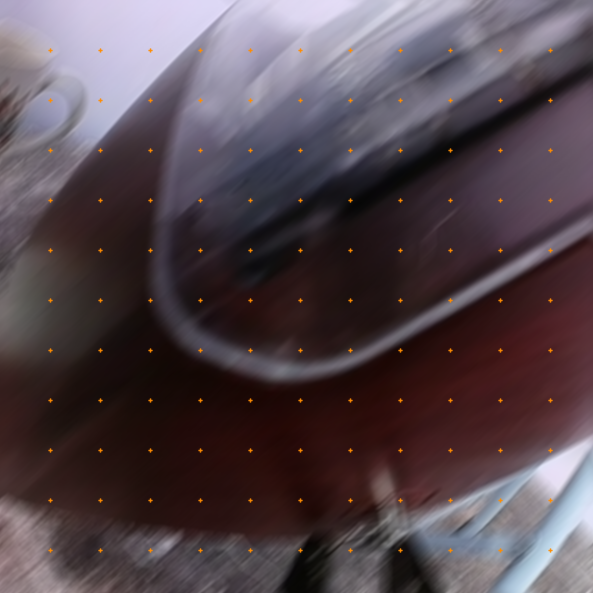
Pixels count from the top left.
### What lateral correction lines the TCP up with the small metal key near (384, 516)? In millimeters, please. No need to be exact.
5 mm right.

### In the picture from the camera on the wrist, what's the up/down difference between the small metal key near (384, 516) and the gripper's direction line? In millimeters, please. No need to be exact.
Estimate: 16 mm up.

